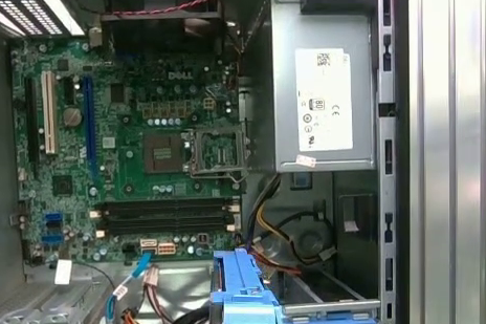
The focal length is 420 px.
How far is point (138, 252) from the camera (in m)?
0.457
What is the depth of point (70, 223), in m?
0.452
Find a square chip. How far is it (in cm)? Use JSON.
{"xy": [163, 149], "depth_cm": 45.2}
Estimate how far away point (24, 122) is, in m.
0.442
